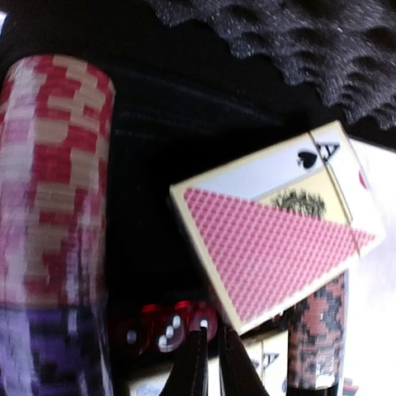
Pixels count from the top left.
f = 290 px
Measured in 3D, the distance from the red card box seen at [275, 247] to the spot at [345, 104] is 0.091 m.
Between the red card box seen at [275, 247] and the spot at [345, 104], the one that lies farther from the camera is the spot at [345, 104].
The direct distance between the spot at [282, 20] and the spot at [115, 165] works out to 0.078 m.
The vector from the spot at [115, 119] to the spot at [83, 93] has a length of 0.023 m.
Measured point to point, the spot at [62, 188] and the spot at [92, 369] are 0.050 m apart.
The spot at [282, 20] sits 0.085 m from the camera.
